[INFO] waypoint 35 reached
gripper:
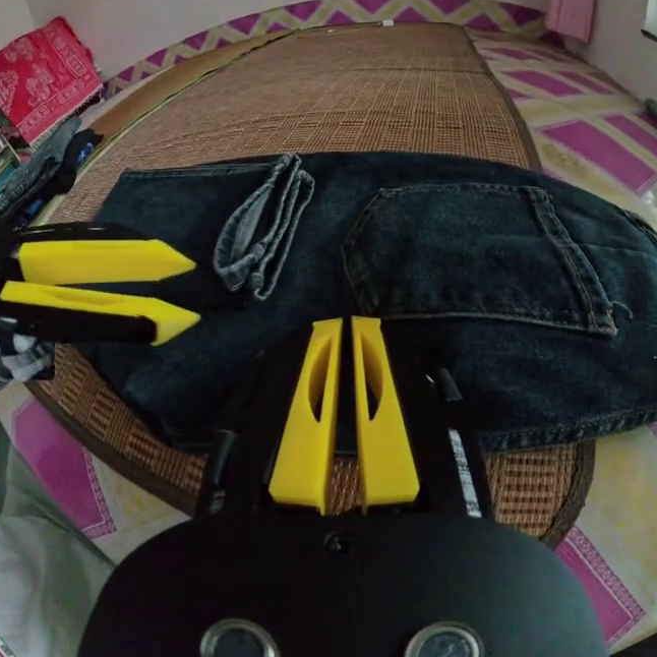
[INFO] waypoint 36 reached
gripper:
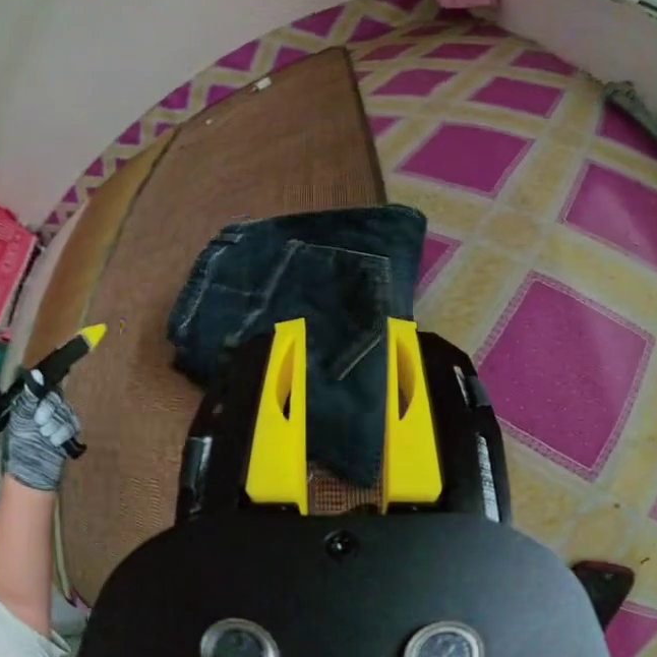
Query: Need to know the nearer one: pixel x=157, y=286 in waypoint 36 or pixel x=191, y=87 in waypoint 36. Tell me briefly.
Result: I'd say pixel x=157, y=286 in waypoint 36.
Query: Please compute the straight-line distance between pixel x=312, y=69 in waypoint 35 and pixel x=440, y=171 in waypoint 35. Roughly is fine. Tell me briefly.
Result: I'd say 73 cm.
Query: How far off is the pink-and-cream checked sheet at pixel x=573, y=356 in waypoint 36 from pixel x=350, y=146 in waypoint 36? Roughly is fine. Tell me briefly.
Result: My estimate is 65 cm.
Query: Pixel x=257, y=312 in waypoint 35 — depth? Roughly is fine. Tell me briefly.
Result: About 26 cm from the camera.
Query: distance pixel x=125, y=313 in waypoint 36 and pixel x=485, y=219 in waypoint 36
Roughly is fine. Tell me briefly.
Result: 95 cm or so.
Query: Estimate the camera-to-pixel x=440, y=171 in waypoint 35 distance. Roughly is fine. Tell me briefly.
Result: Close to 29 cm.
